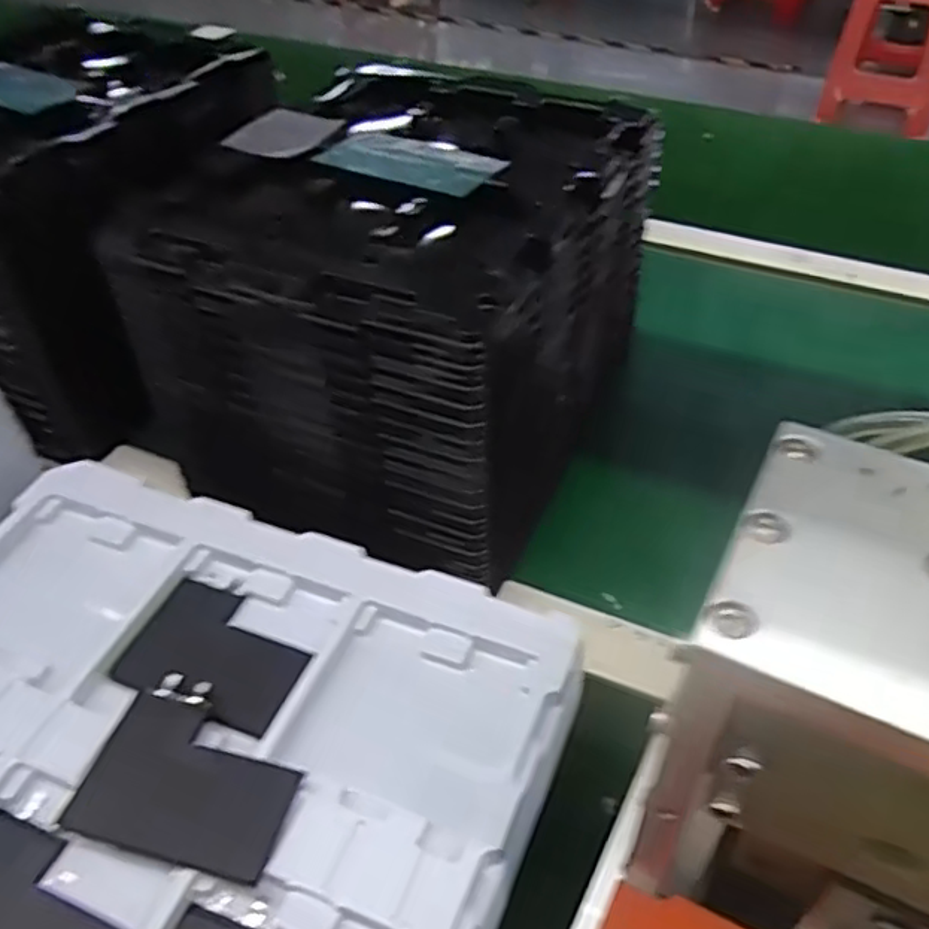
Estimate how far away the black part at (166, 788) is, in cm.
34.9
